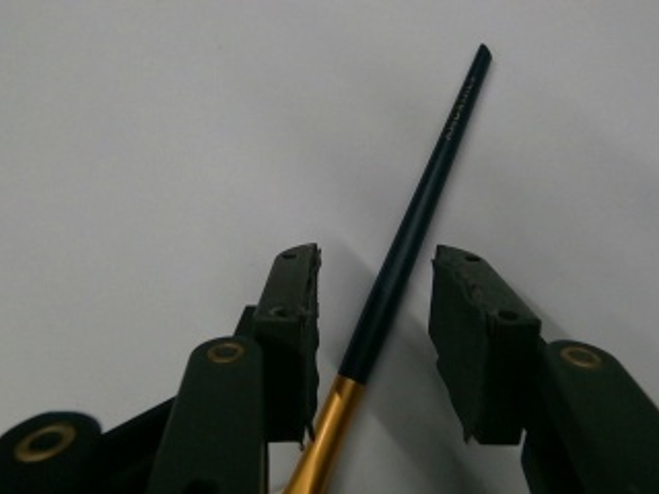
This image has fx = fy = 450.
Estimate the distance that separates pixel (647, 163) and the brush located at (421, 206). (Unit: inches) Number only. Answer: 2.5
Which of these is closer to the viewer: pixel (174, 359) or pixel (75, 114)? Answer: pixel (174, 359)
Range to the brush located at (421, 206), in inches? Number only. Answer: 5.0
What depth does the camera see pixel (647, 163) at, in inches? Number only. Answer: 4.8
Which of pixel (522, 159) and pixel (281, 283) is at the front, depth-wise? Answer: pixel (281, 283)
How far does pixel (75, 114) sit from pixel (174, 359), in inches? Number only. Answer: 3.9
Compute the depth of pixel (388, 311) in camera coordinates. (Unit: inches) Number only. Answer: 4.7
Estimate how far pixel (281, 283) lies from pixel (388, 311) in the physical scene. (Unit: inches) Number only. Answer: 1.8
